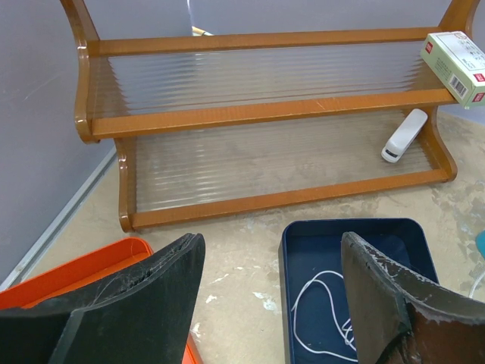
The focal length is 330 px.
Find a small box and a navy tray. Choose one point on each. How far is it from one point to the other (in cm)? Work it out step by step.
Small box: at (474, 80), depth ≈ 37.0 cm
Navy tray: at (309, 246), depth ≈ 44.7 cm
Difference in the image plane ≈ 27.6 cm
Depth difference = 44.7 - 37.0 = 7.7 cm
Straight-line distance = √(difference in the image plane² + depth difference²) = √(27.6² + 7.7²) = 28.7 cm
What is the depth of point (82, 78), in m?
0.33
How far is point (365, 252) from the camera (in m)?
0.11
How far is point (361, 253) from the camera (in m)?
0.11
